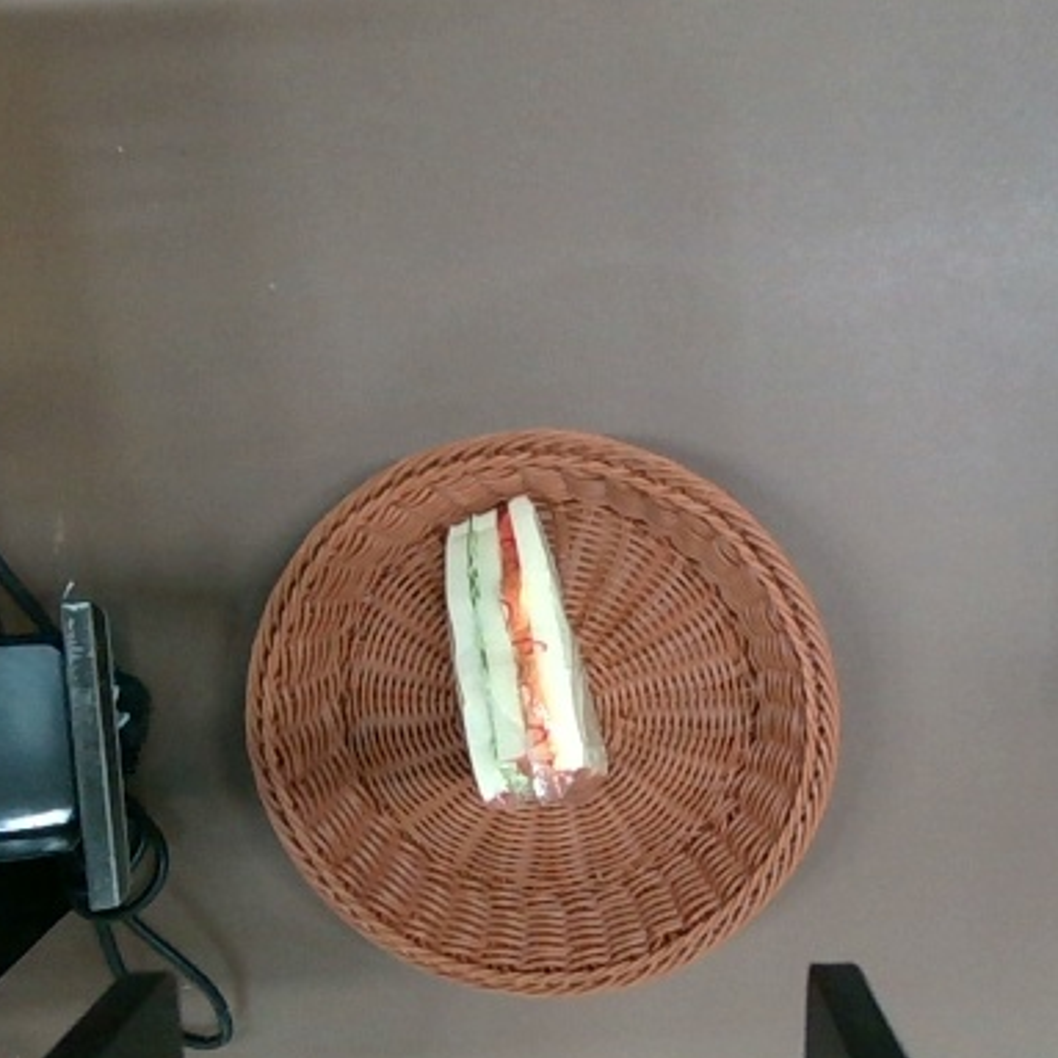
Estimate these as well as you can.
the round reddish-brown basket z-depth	59 centimeters
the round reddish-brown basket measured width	29 centimeters
